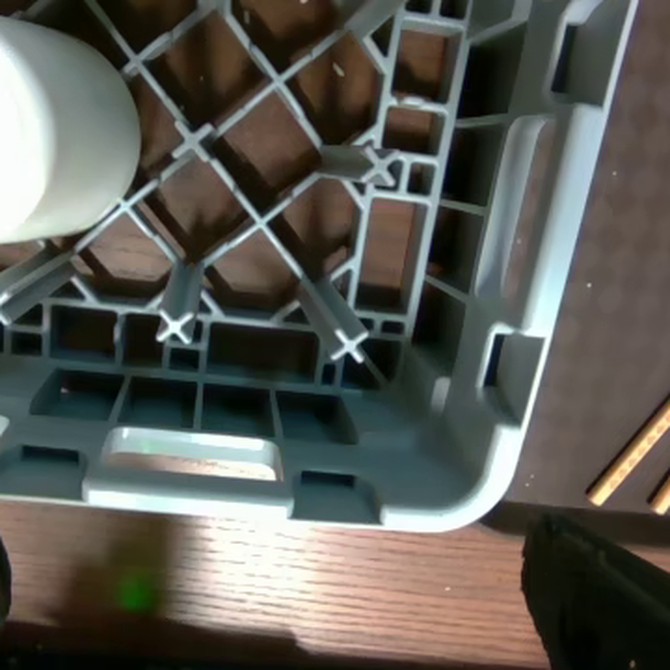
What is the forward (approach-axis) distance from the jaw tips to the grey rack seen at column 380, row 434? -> 12.5 centimeters from the fingertips.
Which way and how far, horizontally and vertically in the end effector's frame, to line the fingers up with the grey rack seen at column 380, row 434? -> It's 4.8 centimeters right and 6.6 centimeters down in the gripper's frame.
